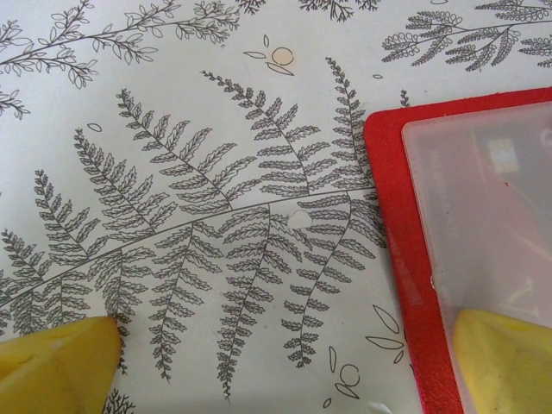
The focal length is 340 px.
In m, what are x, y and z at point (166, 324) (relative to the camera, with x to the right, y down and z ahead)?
(-0.033, 0.035, 0.099)

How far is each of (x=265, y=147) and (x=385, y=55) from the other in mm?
54

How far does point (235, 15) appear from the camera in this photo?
4.74 inches

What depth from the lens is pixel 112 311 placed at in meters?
0.099

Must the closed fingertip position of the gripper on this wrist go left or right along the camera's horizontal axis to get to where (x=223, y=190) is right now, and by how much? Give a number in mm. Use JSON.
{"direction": "left", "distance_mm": 19}

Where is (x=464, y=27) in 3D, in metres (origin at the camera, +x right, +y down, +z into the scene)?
(0.067, -0.065, 0.120)

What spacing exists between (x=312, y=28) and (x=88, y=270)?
110 mm

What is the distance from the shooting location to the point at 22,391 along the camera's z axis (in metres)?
0.061

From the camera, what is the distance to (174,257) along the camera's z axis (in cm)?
10.3

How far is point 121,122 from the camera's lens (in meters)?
0.112

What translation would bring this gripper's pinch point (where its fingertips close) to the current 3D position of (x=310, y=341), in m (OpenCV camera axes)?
(0.007, 0.005, 0.004)

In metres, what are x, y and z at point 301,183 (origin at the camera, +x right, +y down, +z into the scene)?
(0.007, -0.008, 0.108)

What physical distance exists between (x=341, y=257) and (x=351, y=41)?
76mm

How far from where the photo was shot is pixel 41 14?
0.395 feet

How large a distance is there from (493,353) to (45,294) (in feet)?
0.402

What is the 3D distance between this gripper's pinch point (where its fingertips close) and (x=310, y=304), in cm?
1.1

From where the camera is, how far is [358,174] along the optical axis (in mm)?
108

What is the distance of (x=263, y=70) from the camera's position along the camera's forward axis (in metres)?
0.116

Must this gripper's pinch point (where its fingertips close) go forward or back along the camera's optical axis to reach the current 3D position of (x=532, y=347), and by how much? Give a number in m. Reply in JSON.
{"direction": "back", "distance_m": 0.025}

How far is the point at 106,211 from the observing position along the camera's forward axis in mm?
105

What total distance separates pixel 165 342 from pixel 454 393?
0.274 ft

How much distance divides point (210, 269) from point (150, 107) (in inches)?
2.30
